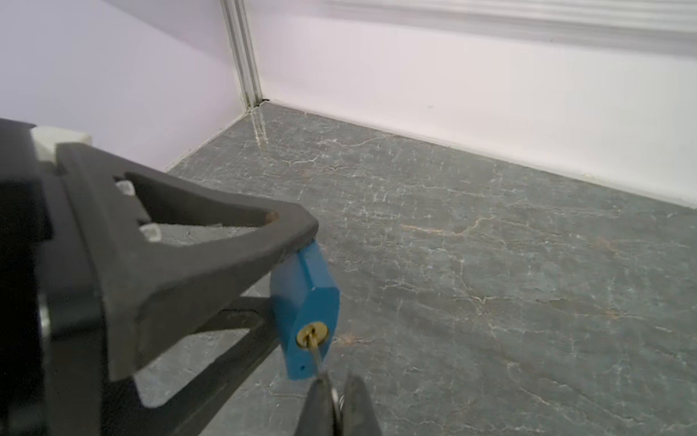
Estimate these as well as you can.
Of the blue padlock seen at (305,310) and the point at (373,300), nearest the camera position is the blue padlock seen at (305,310).
The tabletop seen at (550,297) lies at roughly 430mm from the camera.
From the viewpoint of this photo, the point at (652,343) is 389mm away.
Looking through the camera, the point at (367,332) is about 412mm away.
In this image, the depth of the point at (220,195) is roughly 129mm.
